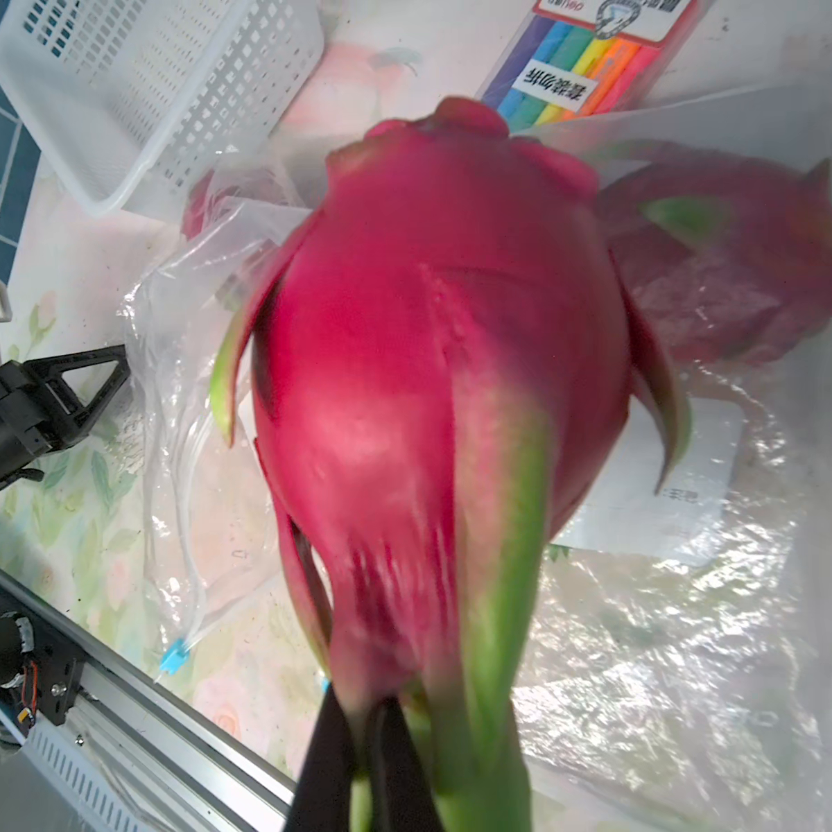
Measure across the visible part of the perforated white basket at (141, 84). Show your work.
Real span ≈ 25.8 cm
Opposite edges: (16, 109), (283, 109)
Span in pixels = 283 - 16 = 267 px
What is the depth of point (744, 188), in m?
0.186
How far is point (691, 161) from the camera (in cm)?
20.5
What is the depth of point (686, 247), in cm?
19.0
